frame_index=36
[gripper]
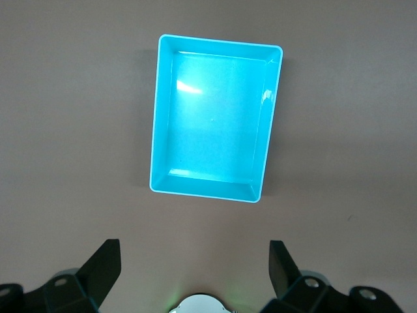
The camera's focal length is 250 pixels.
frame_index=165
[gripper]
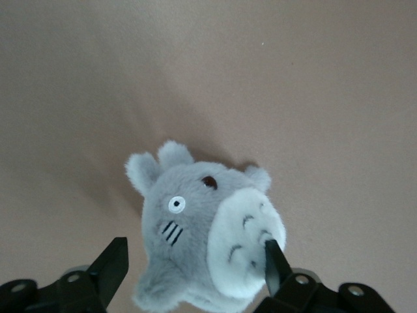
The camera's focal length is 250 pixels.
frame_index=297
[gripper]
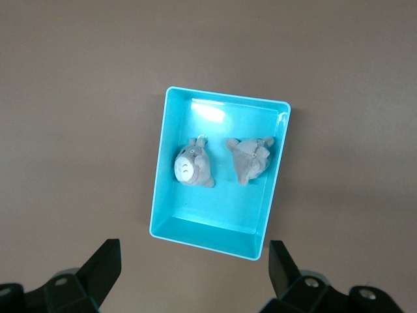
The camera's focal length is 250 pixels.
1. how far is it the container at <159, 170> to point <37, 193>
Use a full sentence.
The estimated distance from point <37, 193> to the container at <159, 170> is 16.6 inches.
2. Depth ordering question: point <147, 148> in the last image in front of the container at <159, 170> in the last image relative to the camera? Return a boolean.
False
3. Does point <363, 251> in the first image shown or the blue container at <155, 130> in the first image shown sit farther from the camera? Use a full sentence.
Comparing the blue container at <155, 130> in the first image shown and point <363, 251> in the first image shown, the more distant object is point <363, 251> in the first image shown.
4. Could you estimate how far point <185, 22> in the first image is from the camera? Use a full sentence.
The z-distance from the camera to point <185, 22> in the first image is 22.5 inches.
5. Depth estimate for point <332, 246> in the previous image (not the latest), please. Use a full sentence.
The camera's distance to point <332, 246> in the previous image (not the latest) comes out to 8.3 inches.
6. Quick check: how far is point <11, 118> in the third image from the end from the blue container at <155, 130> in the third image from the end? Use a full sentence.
Going straight from point <11, 118> in the third image from the end to the blue container at <155, 130> in the third image from the end covers 15.7 inches.
